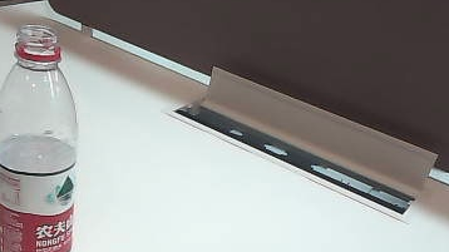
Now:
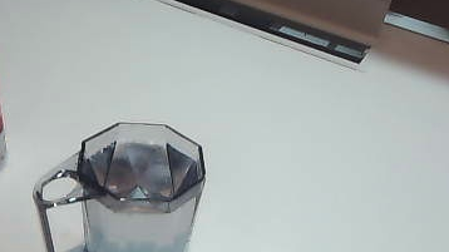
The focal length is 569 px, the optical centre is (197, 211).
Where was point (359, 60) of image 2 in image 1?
[403, 211]
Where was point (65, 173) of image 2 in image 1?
out of view
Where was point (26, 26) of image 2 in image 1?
[100, 152]
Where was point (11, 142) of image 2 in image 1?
out of view
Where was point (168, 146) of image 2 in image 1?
out of view
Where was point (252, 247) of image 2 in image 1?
out of view
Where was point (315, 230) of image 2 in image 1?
out of view
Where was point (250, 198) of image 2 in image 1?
out of view
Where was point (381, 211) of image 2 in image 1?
out of view
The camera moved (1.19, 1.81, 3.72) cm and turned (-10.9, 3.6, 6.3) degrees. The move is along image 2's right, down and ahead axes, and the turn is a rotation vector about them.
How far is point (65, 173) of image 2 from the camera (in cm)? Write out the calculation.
Match in image 1: out of view, so can't triangulate
Depth ≈ 34.6 cm
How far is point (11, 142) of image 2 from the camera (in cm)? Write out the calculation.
Match in image 1: out of view, so can't triangulate
Depth ≈ 52.1 cm
